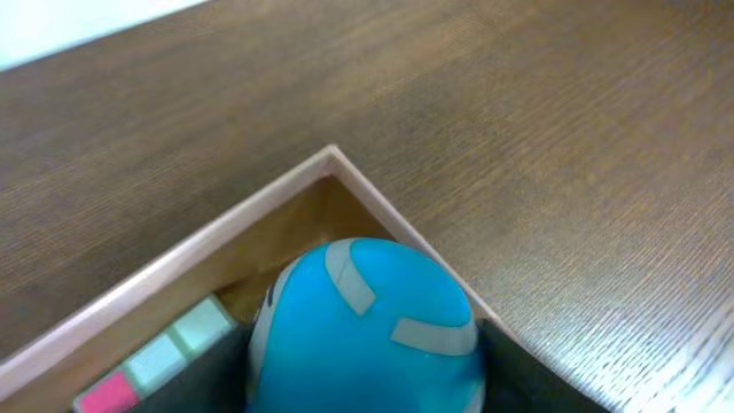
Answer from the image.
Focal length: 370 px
(1) How far away is the blue ball @ (362, 342) from the hand's fingertips? Reply in plain English.
Solution: approx 21 mm
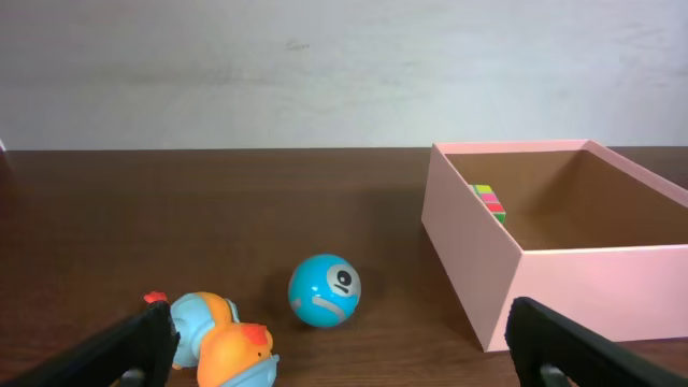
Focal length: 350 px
(2) How far away is the blue ball @ (326, 281) from the hand's fingertips? Reply in plain English.
Solution: approx 170 mm
